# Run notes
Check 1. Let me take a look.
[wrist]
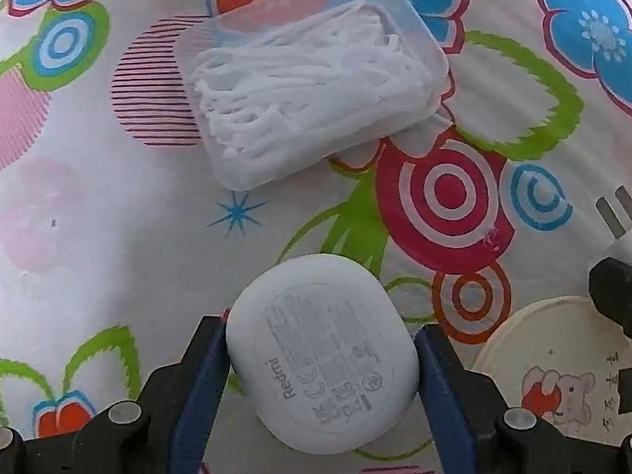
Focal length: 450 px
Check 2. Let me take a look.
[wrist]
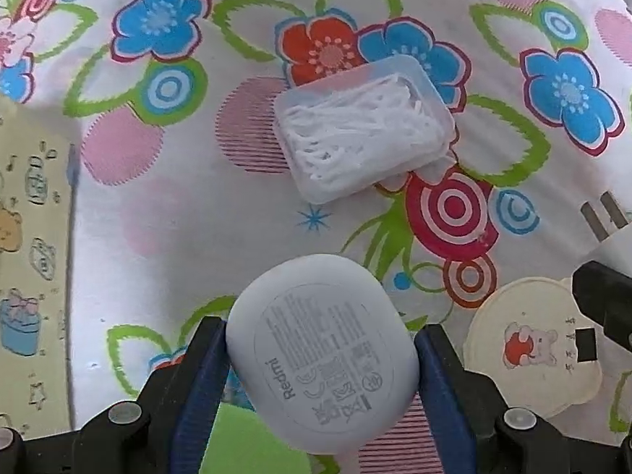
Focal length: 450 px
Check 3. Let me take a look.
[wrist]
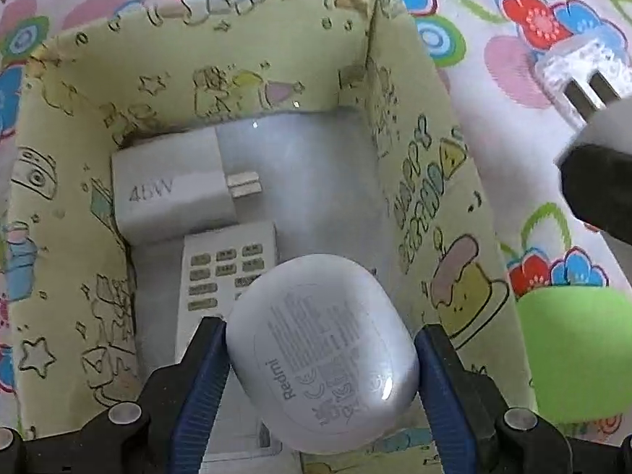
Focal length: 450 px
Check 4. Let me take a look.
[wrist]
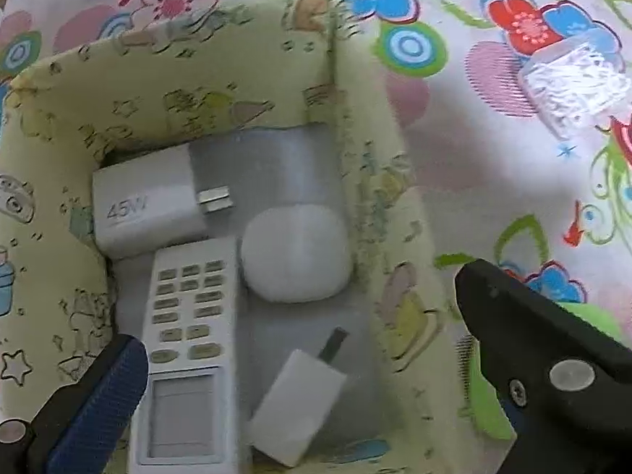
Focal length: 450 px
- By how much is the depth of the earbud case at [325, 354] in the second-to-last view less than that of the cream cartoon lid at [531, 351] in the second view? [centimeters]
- 9.5 cm.
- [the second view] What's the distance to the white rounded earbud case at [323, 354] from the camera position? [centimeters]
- About 10.4 cm.
